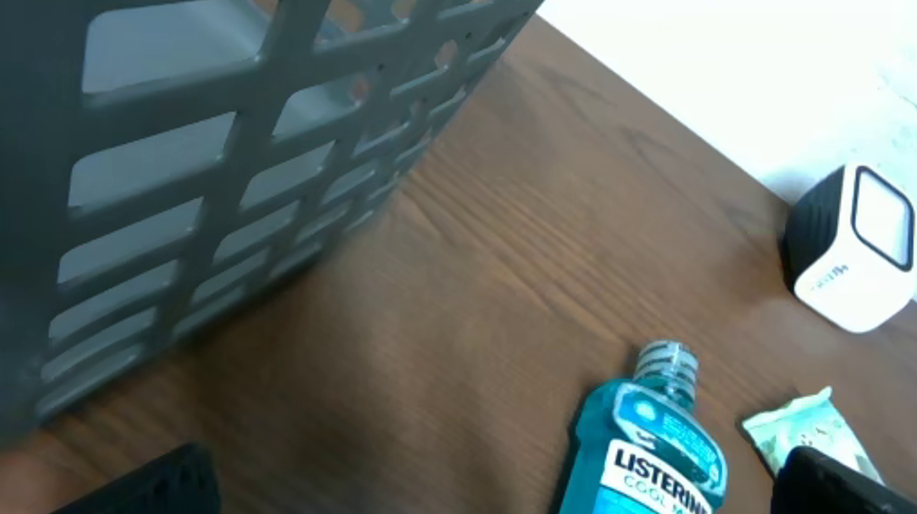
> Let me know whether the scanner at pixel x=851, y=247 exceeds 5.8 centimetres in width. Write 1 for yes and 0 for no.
1
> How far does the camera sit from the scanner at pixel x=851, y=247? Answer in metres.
It's 0.45 metres away.
